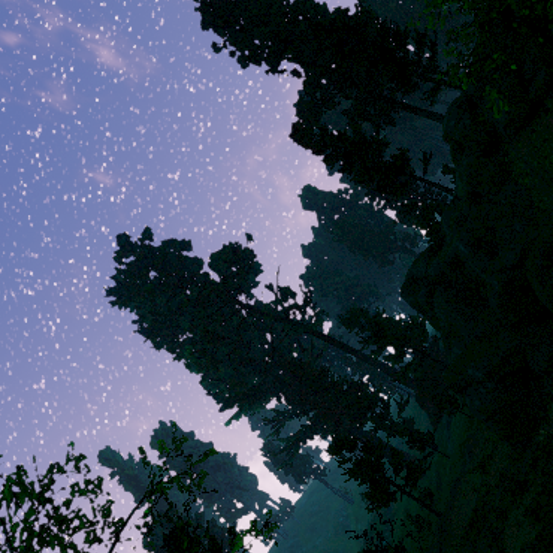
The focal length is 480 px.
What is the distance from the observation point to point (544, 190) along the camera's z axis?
26.3m

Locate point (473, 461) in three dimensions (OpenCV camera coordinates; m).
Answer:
(15.35, 14.50, 34.68)

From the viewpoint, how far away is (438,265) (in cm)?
3710

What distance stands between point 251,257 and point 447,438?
37.7 m

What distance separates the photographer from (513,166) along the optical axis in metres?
28.6

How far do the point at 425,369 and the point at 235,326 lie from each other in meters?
31.1

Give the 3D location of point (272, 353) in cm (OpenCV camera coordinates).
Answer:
(-60, 1278, 7760)

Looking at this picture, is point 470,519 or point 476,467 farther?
point 476,467

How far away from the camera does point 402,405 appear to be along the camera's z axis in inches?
2546

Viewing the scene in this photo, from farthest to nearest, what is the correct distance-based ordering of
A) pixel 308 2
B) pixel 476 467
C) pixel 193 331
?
1. pixel 193 331
2. pixel 308 2
3. pixel 476 467

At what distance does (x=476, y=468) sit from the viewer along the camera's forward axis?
31.5 metres

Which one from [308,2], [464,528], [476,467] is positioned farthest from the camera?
[308,2]

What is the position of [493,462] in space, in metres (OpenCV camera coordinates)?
(13.45, 11.56, 27.30)

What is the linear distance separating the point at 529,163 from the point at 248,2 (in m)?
47.8

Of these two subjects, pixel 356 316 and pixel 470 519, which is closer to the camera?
pixel 470 519

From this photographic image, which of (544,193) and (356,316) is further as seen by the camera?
(356,316)

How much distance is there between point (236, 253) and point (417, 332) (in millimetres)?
28659

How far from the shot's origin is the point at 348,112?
62310 millimetres

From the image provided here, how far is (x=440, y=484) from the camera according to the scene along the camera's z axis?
54246mm

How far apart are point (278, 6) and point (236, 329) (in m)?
43.3

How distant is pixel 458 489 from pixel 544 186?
23653mm

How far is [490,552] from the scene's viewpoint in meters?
19.8

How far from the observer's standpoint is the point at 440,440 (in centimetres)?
6099
